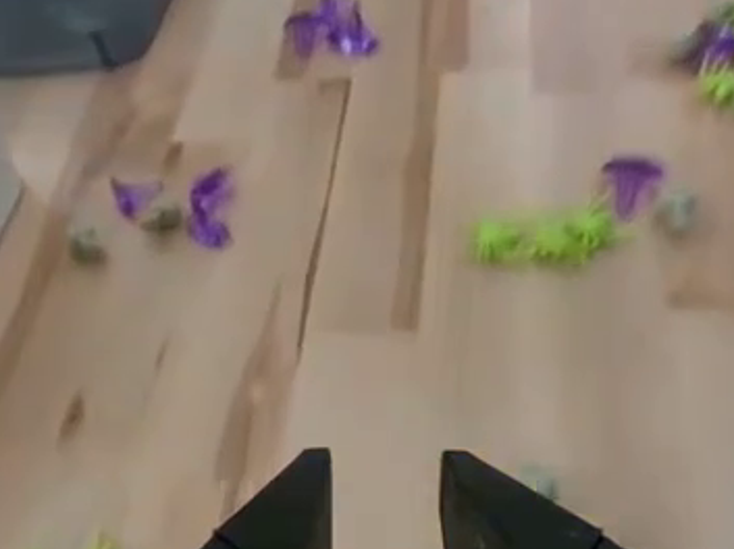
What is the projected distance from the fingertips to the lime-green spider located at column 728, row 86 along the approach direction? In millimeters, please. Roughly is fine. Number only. 214
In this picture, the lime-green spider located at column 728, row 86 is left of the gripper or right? right
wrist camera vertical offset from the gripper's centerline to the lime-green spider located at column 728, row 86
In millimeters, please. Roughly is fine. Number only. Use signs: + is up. 69
